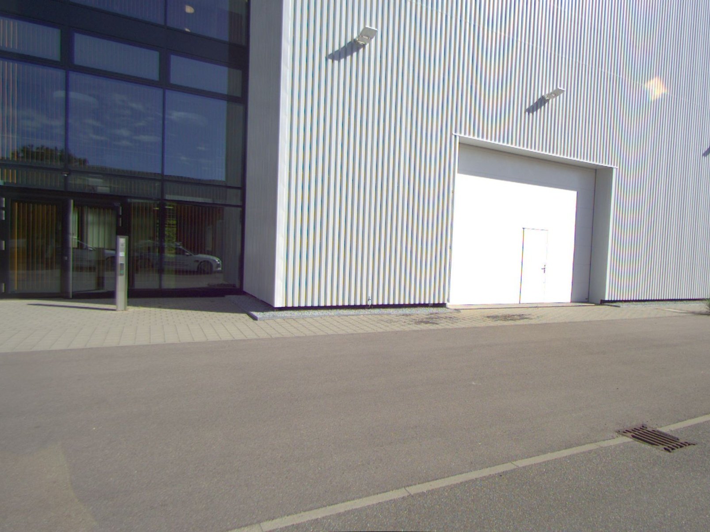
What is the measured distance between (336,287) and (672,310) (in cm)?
1020

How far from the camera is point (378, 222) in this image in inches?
412

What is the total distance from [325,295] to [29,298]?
266 inches

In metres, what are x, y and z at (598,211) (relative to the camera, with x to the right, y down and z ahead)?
(8.23, -1.77, 14.23)

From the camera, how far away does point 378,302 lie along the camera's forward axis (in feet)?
34.8

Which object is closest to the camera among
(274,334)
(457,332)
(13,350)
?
(13,350)

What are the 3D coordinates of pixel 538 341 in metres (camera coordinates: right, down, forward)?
(3.32, 1.30, 7.66)

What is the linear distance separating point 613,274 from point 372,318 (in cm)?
981

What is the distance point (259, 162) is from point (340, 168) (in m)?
2.19

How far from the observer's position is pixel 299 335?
24.1ft

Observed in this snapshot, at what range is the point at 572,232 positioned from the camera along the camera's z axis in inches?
560

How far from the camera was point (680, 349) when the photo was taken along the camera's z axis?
24.7 ft

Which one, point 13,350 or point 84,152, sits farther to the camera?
point 84,152

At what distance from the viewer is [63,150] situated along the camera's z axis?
11094 mm

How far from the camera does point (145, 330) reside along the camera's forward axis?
288 inches

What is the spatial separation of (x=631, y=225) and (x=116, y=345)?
15.4 metres

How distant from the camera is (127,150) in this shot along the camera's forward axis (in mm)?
11602

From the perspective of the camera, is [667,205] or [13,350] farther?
[667,205]

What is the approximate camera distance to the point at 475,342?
24.1 ft

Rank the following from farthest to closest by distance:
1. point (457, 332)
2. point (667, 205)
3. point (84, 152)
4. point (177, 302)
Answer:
point (667, 205), point (84, 152), point (177, 302), point (457, 332)

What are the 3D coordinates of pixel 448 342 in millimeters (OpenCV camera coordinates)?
(1584, 1247, 7243)

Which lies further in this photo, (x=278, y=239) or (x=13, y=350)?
(x=278, y=239)

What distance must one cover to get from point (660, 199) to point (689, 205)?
76.2 inches
